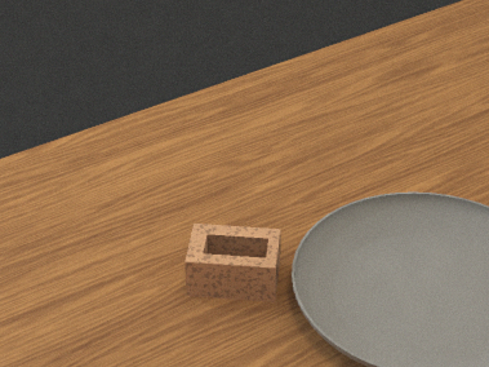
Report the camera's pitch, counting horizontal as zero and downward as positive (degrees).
approximately 37°
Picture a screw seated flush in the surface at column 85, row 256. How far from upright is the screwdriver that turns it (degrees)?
approximately 0°
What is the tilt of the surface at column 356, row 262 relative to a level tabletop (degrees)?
approximately 0°
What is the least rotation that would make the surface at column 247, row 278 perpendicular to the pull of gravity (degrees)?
approximately 90°
